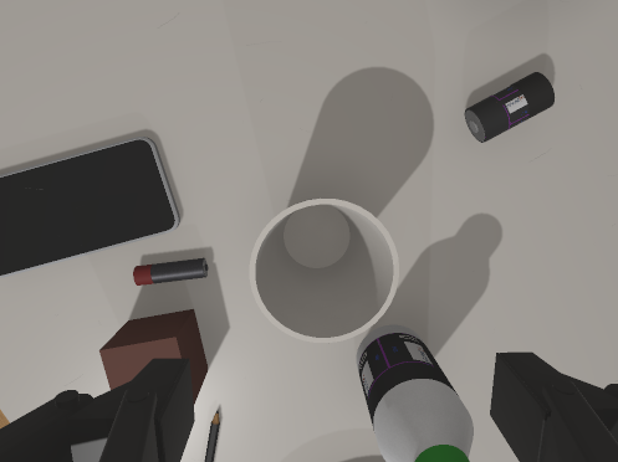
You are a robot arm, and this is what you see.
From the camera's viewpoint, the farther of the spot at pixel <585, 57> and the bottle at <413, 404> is the spot at pixel <585, 57>.
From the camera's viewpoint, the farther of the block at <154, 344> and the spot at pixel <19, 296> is the spot at pixel <19, 296>.
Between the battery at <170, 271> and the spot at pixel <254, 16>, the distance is 183 millimetres.
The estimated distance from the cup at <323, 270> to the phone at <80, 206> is 177 millimetres.
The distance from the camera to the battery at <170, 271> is 315 millimetres.
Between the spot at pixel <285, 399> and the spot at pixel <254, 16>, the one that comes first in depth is the spot at pixel <254, 16>.
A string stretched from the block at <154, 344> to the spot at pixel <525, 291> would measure 271 millimetres.
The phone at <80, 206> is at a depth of 310 millimetres.
